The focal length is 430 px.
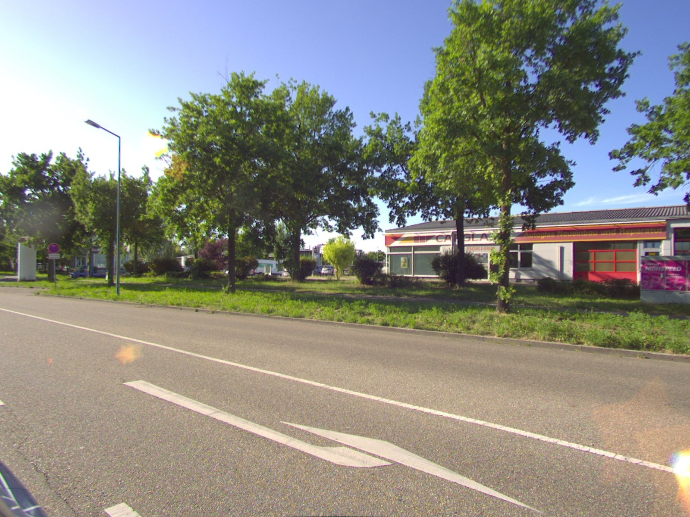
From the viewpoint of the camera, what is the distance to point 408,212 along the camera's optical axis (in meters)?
24.7

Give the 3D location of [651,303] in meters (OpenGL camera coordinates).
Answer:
(10.64, -1.54, -15.10)

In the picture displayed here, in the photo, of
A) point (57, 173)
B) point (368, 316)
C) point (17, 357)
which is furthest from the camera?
point (57, 173)

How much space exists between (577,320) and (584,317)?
0.26 metres

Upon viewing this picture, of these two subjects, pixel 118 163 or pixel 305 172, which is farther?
pixel 118 163

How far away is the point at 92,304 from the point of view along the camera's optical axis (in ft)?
64.1

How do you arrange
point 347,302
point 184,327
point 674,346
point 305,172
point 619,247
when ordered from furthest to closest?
1. point 619,247
2. point 305,172
3. point 347,302
4. point 184,327
5. point 674,346

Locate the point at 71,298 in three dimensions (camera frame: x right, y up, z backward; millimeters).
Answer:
(-14845, -2097, -23123)

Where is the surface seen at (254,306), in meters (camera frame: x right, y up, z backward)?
(-3.28, -1.69, -15.60)

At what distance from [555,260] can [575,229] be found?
2.32 m

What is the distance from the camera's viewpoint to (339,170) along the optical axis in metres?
24.9

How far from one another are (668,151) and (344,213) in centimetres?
1503

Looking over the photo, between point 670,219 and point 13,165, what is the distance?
45.1m

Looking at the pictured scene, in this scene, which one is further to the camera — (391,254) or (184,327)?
(391,254)

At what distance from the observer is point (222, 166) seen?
15.9 metres

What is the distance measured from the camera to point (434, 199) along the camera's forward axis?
65.2 ft

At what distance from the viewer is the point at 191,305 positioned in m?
17.2

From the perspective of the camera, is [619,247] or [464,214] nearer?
[464,214]

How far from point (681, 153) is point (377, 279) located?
608 inches

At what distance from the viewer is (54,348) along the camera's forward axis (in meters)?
7.99

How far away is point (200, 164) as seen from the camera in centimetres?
1672

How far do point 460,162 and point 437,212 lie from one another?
22.7 ft

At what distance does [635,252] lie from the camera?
26.6 meters
